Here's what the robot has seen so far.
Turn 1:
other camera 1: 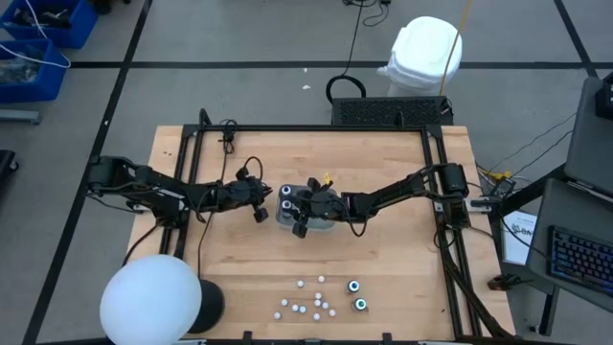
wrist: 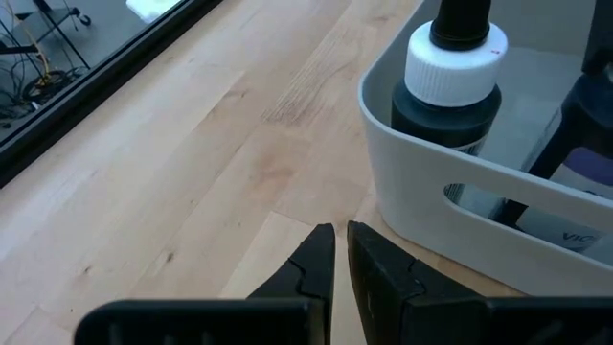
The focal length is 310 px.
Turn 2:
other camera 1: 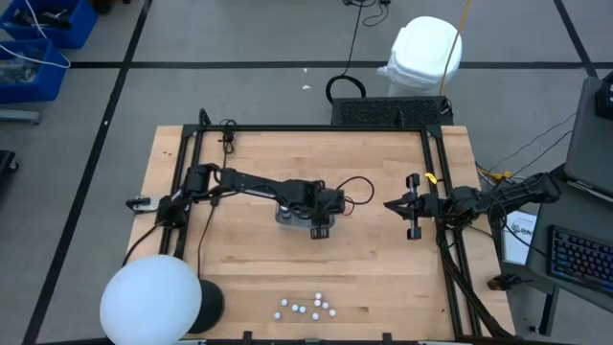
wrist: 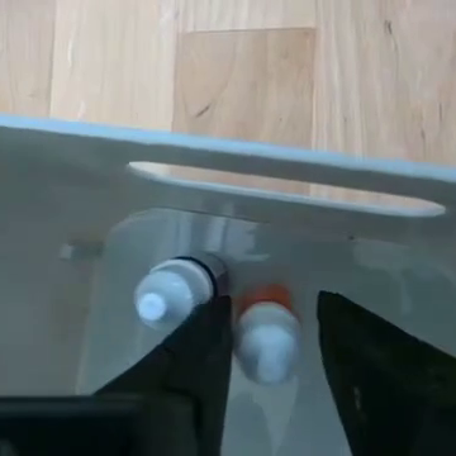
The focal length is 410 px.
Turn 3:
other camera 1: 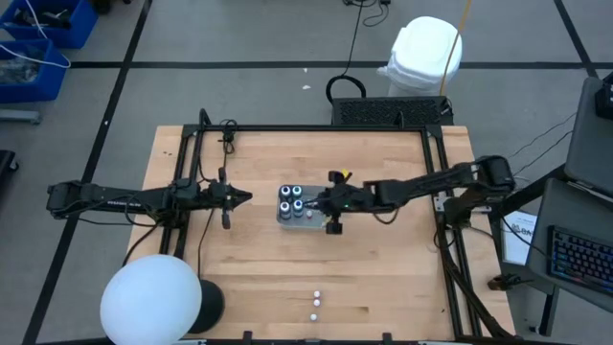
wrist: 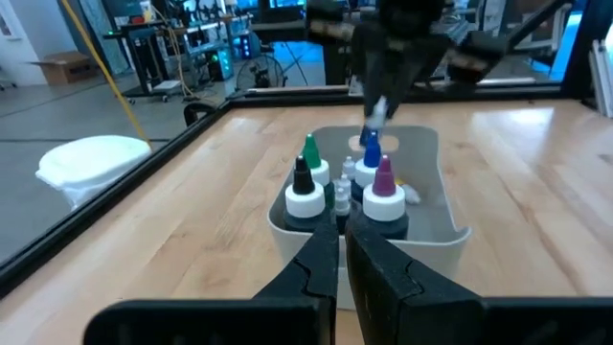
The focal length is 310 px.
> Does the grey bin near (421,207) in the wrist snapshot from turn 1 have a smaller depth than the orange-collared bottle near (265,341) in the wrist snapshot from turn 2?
No
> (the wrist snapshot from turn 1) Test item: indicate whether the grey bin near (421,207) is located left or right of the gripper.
Right
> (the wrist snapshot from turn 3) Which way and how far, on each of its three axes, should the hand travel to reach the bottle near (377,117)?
Right by 4.9 cm / up by 1.1 cm / forward by 17.6 cm
